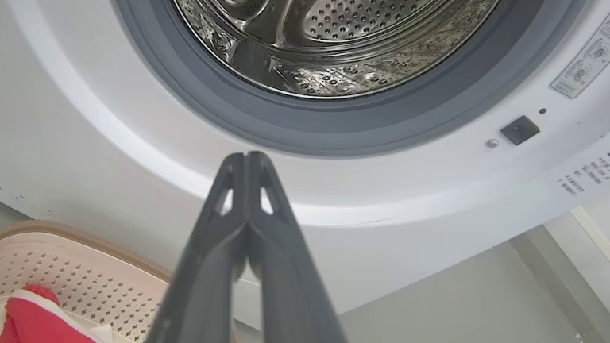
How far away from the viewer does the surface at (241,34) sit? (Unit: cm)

Approx. 67.9 cm

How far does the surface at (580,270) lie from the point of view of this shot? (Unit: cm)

Approx. 183.3 cm

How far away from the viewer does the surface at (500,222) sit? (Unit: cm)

Approx. 40.4 cm

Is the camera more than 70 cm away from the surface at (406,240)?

No

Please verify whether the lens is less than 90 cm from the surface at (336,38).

Yes

